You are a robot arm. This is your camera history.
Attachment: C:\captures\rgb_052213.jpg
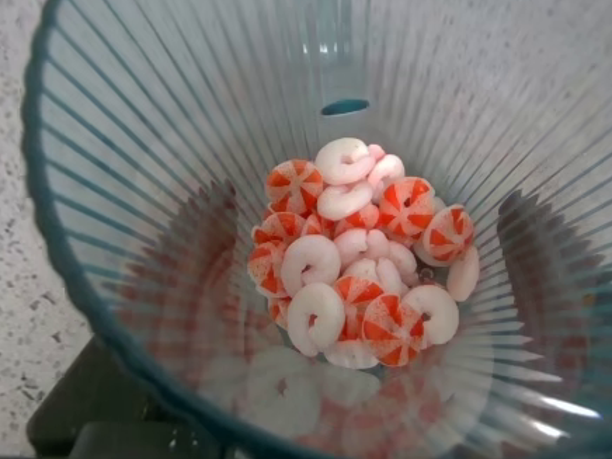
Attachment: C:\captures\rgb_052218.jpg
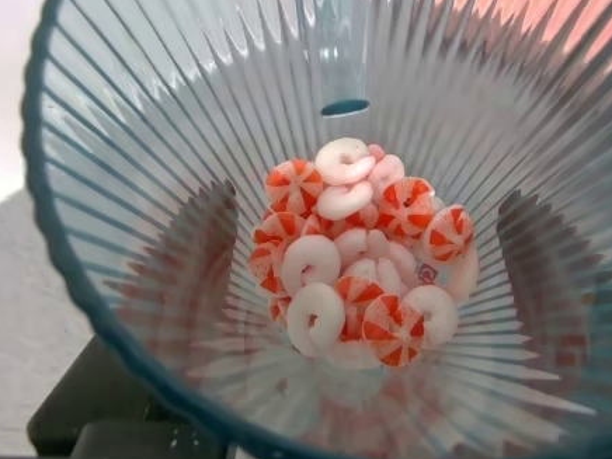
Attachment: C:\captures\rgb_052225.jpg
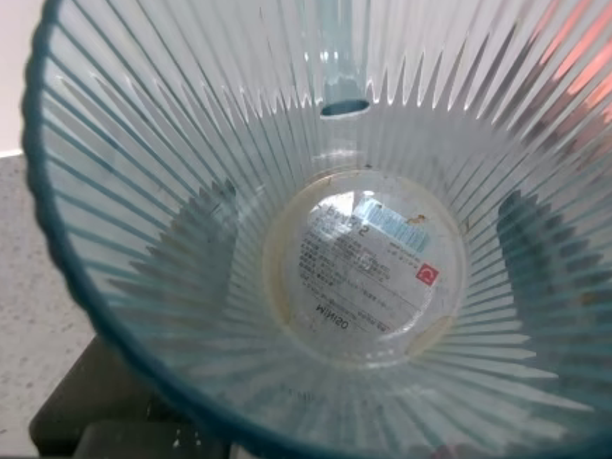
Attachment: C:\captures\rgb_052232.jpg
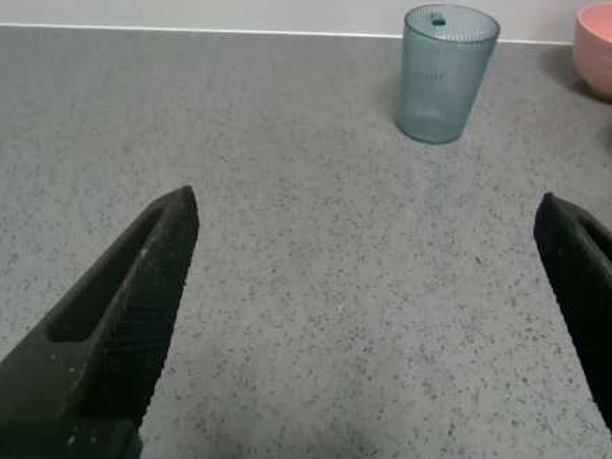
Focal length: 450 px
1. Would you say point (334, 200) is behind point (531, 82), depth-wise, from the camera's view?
no
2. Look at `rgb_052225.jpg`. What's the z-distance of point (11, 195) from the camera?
36.3 cm
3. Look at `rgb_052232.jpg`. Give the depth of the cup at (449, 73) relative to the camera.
38.5 cm
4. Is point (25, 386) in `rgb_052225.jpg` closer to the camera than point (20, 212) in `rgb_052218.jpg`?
yes
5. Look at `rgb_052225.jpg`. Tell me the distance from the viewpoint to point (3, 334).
30.5 cm
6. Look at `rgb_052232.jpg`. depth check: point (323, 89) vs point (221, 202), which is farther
point (323, 89)
